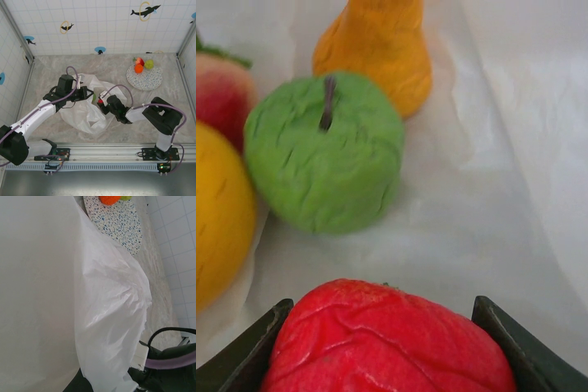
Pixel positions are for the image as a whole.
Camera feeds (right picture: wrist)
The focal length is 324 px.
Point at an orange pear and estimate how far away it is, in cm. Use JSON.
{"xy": [378, 49], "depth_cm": 16.1}
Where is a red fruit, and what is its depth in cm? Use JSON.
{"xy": [386, 347], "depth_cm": 6.5}
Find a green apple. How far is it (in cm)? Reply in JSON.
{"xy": [325, 151], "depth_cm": 11.9}
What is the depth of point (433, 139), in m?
0.197
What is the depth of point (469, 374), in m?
0.064
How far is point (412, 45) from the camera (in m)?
0.166
